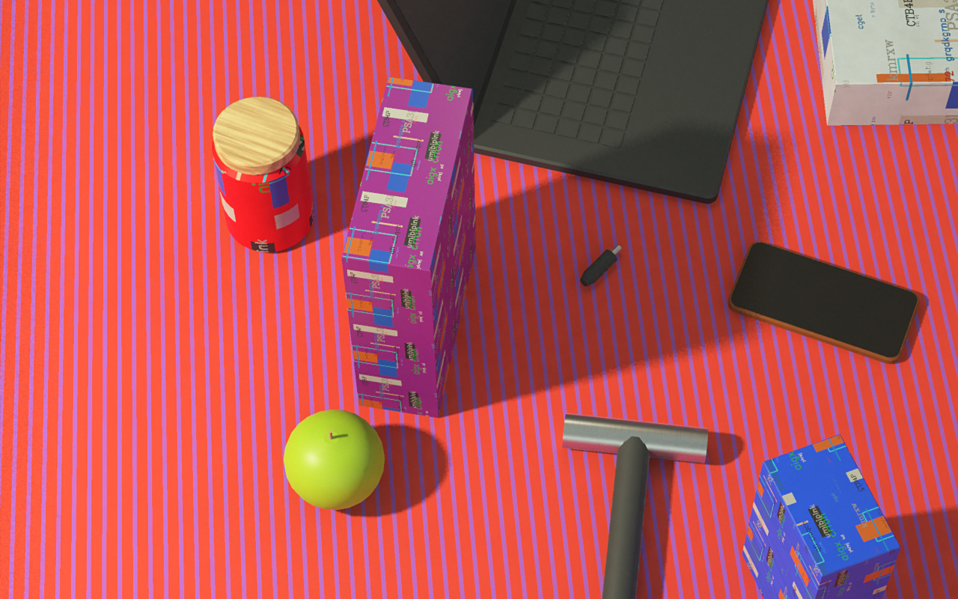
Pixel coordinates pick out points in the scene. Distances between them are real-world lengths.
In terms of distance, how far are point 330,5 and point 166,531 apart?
0.520 m

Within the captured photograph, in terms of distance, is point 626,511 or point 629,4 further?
point 629,4

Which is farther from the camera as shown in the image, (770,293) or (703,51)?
(703,51)

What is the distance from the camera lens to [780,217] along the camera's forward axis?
70.48 inches

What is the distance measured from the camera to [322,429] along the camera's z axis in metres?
1.614

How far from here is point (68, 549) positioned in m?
1.640

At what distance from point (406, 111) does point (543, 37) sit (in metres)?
0.325

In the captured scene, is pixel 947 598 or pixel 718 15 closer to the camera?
pixel 947 598

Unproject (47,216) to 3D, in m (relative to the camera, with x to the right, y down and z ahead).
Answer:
(-0.358, -0.069, 1.797)

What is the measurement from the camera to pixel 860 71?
179.4 cm

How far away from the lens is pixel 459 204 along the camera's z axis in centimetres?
162.1

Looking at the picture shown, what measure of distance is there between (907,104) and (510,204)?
0.344m

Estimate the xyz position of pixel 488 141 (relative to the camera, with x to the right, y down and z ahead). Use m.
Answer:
(0.008, -0.132, 1.818)

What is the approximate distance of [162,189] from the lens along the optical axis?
71.26 inches

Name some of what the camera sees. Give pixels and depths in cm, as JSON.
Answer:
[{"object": "phone", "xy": [824, 302], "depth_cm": 173.8}, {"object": "hammer", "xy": [630, 481], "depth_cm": 163.7}]

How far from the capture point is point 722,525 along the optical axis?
1.645 m

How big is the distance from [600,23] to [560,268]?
0.246 m

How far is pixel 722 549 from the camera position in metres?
1.635
